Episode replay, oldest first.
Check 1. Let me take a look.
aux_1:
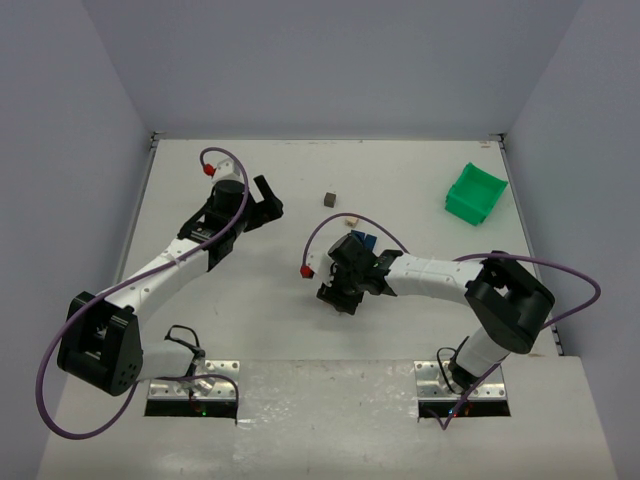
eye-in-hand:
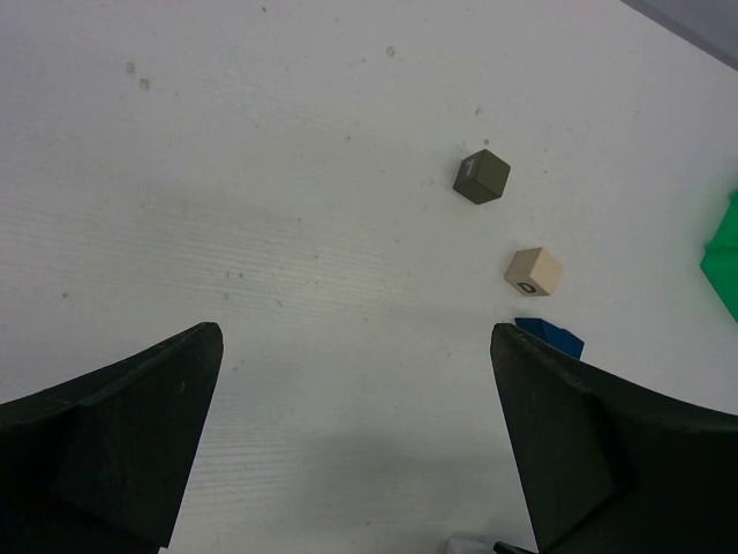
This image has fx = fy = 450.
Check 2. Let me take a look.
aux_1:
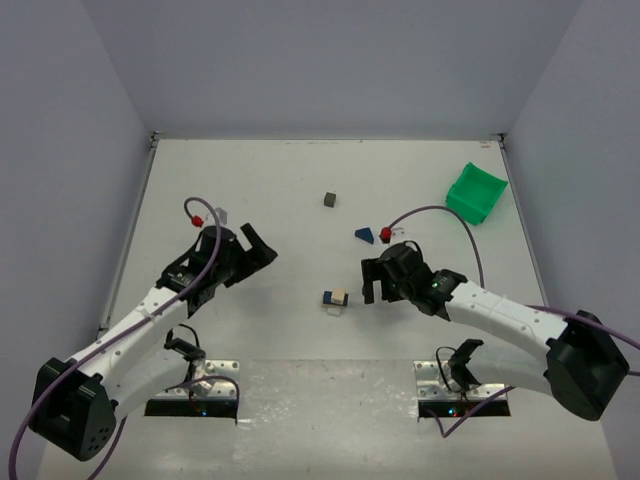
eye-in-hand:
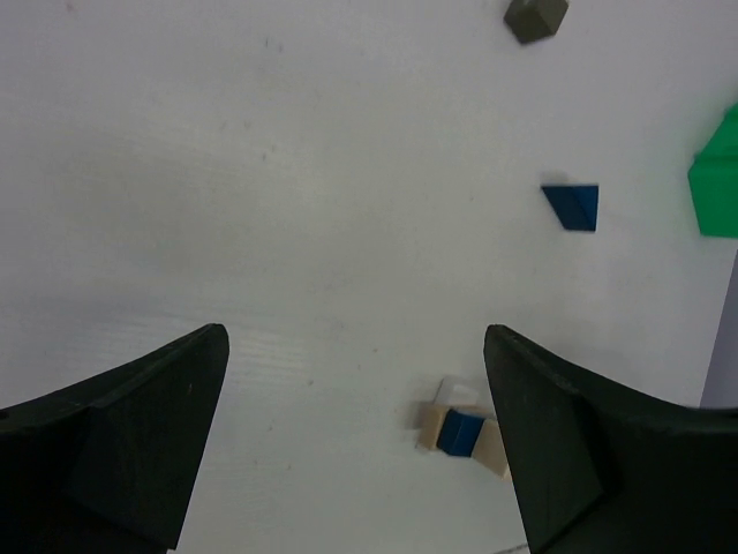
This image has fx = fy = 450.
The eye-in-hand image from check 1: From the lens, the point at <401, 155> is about 0.350 m away.
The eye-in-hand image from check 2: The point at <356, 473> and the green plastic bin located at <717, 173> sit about 0.531 m from each other.
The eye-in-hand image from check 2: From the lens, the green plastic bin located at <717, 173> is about 0.521 m away.
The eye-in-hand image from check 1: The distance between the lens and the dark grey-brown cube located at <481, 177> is 0.347 m.
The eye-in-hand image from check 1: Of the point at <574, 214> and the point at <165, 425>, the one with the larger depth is the point at <574, 214>.
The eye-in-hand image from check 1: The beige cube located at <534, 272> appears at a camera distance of 0.365 m.
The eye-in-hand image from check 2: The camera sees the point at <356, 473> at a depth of 0.317 m.
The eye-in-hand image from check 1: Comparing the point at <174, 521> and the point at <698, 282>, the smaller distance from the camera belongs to the point at <174, 521>.
